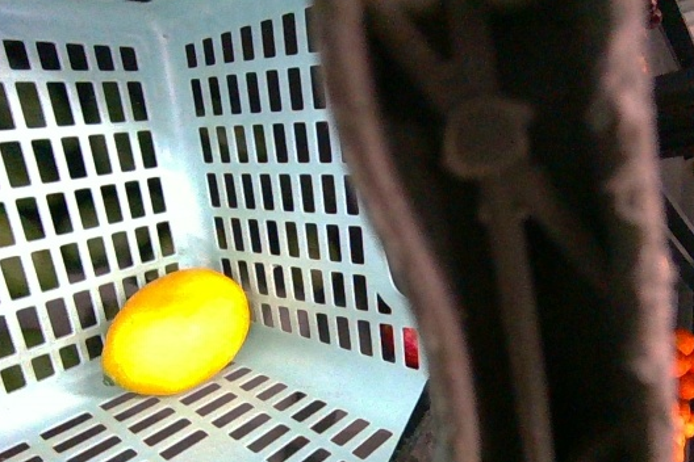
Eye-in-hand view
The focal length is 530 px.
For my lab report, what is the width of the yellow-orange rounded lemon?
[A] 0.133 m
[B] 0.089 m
B
